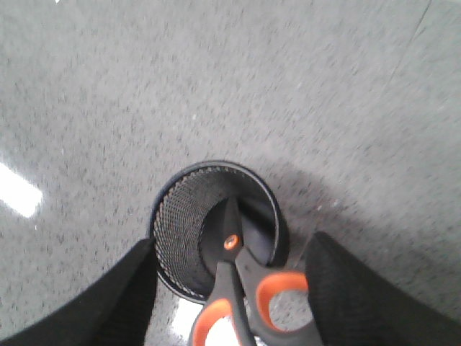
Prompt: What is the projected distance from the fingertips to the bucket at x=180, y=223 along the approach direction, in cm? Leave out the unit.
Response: 13.6

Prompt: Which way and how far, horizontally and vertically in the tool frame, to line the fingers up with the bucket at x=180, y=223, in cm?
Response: left by 3.9 / down by 6.4

